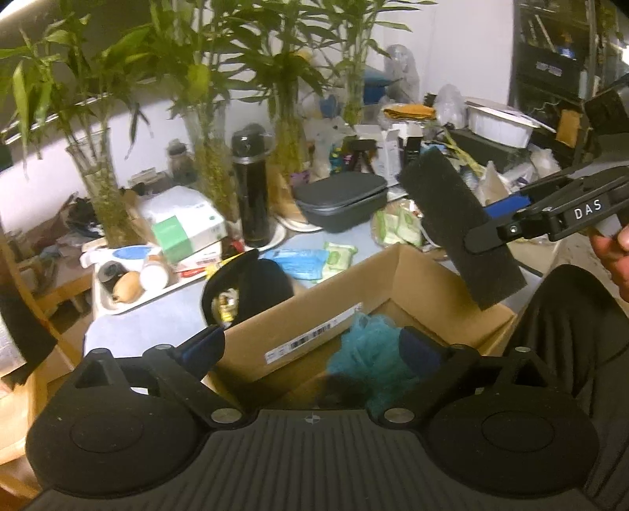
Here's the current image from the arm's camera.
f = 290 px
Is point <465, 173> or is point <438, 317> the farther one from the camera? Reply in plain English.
Point <465, 173> sits farther back.
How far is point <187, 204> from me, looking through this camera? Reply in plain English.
Depth: 58.1 centimetres.
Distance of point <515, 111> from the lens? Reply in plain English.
Point <515, 111> sits about 63.3 centimetres away.
